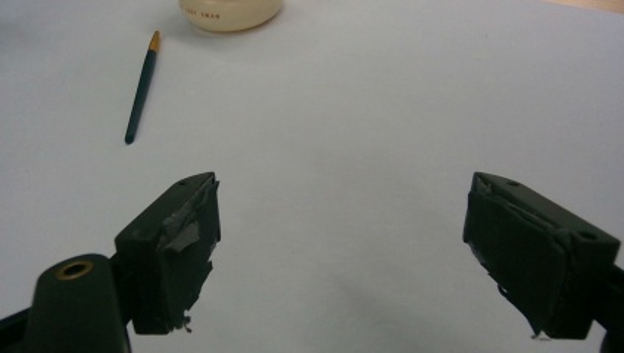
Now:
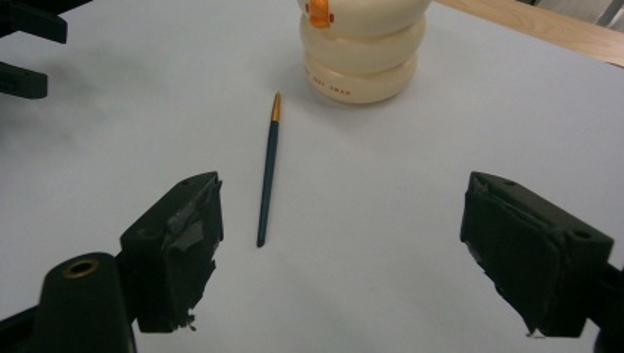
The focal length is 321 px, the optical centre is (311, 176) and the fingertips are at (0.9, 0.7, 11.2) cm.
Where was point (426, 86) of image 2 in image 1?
[305, 4]
